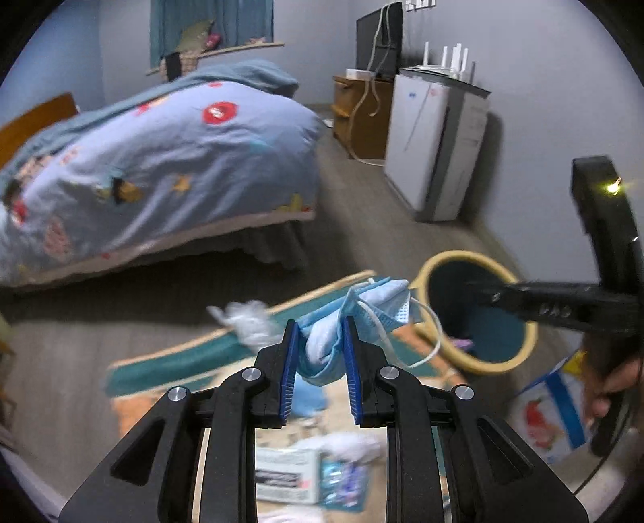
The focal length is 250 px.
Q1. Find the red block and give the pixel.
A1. There isn't a red block in this view.

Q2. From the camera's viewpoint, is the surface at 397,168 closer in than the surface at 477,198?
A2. no

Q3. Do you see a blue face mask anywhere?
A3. yes

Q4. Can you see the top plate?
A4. no

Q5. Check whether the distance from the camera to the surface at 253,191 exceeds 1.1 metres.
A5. no

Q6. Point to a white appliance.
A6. 435,141

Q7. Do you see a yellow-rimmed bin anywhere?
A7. yes

